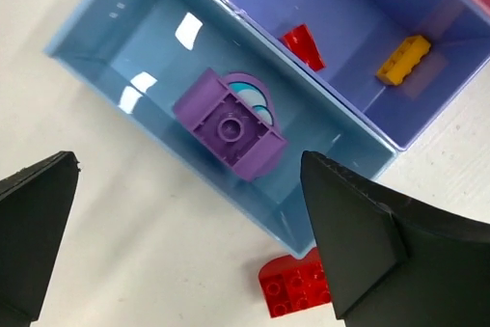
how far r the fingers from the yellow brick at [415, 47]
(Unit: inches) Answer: 6.6 in
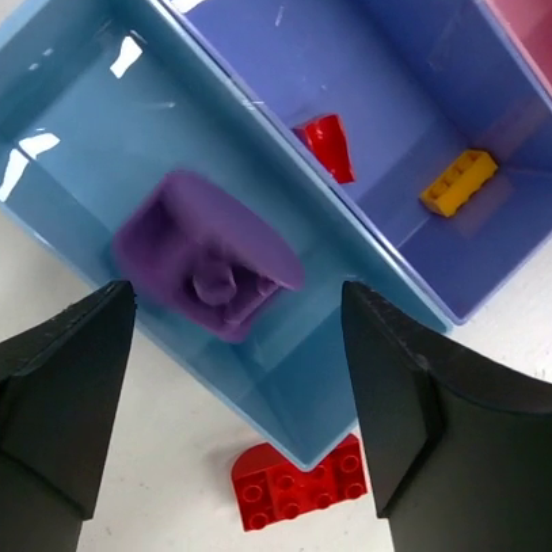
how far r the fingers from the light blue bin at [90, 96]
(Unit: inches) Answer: 4.4 in
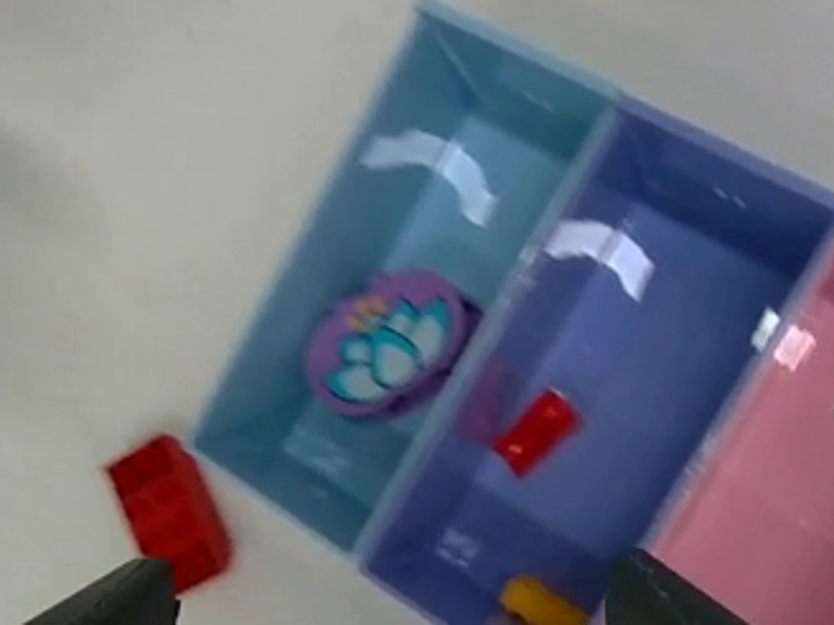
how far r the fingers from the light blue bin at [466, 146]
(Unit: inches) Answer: 10.6 in
